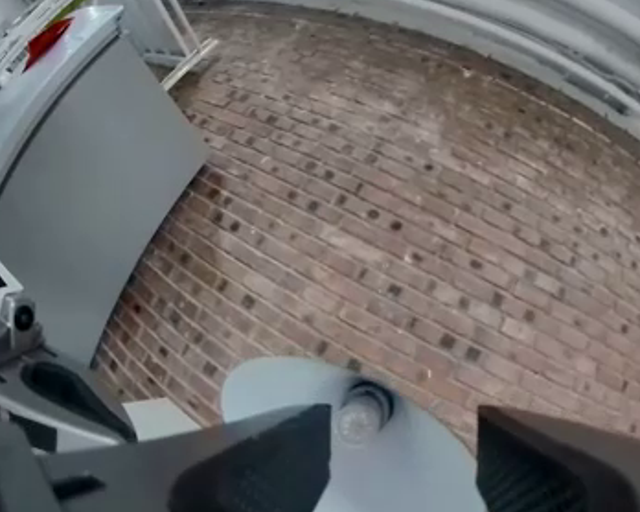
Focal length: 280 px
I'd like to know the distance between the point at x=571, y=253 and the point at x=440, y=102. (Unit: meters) 0.724 m.
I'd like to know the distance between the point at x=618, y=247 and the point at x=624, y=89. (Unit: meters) 0.714 m.
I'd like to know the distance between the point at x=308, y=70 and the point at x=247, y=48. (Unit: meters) 0.430 m.
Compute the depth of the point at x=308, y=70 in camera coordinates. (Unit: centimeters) 108.9 cm.
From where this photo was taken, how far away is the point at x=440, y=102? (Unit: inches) 35.5 in.
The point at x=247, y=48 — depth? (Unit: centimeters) 124.6 cm.
